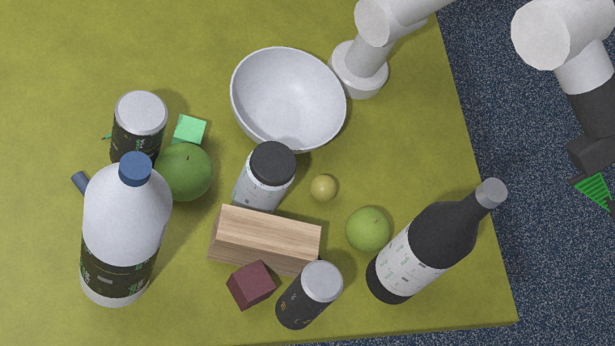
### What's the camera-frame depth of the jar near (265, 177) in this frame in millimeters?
947 mm

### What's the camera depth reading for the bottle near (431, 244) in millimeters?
890 mm

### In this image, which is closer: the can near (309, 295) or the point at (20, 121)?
the can near (309, 295)

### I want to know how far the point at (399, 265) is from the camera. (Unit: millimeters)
963 mm

